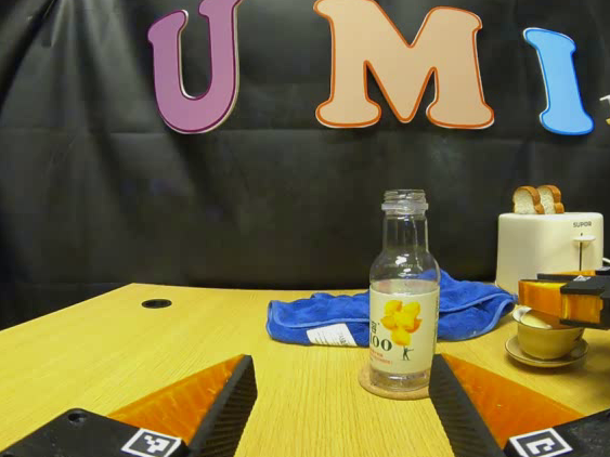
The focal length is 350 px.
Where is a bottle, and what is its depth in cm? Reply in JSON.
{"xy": [404, 273], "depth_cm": 26.6}
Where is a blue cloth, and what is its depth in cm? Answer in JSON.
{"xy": [477, 303], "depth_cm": 43.4}
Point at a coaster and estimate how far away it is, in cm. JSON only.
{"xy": [418, 392], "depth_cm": 26.7}
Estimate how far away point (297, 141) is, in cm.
60.3
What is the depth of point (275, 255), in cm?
65.1
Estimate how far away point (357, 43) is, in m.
0.570
